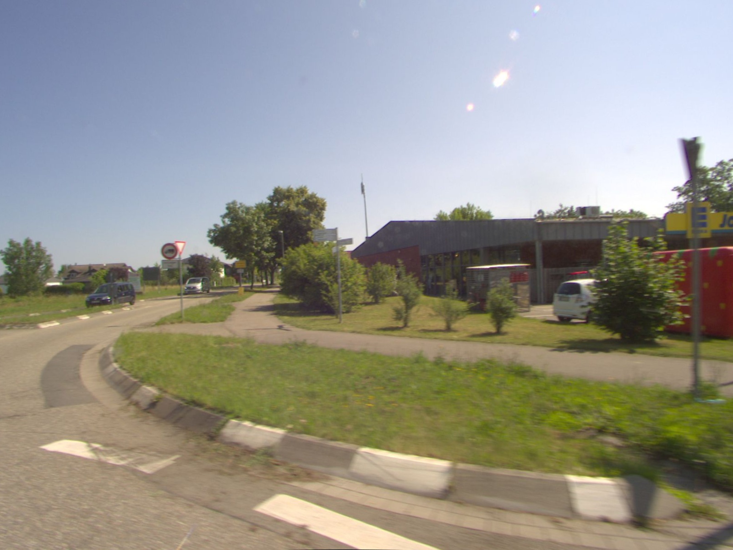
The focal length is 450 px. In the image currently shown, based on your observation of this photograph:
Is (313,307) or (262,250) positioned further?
(262,250)

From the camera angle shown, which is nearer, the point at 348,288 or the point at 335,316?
the point at 335,316

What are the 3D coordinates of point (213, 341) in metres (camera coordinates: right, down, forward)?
(-3.57, 1.48, 10.24)

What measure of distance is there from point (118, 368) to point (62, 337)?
6716mm

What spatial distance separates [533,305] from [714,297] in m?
12.7

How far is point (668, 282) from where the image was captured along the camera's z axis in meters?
10.6

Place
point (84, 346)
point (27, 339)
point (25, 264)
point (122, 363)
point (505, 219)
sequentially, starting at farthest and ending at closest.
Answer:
1. point (25, 264)
2. point (505, 219)
3. point (27, 339)
4. point (84, 346)
5. point (122, 363)

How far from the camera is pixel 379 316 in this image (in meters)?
18.2

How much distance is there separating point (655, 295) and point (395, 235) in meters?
38.6

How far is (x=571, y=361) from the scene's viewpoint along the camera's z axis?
826cm

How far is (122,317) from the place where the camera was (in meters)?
18.6

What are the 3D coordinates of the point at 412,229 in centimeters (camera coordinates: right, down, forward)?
(434, -422, 4375)

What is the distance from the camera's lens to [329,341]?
1141 cm

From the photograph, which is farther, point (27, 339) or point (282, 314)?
point (282, 314)

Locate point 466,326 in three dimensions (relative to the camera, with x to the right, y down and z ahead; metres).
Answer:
(3.06, 1.54, 14.11)

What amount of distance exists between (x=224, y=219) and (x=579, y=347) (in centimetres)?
4000

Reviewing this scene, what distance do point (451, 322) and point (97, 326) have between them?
12119mm

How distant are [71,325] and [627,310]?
17208mm

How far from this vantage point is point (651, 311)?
10.2 metres

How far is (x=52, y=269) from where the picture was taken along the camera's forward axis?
4190 centimetres

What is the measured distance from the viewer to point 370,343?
10779 mm

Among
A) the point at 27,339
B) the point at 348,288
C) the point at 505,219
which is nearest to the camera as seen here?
the point at 27,339

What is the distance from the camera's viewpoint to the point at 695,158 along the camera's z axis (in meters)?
5.21
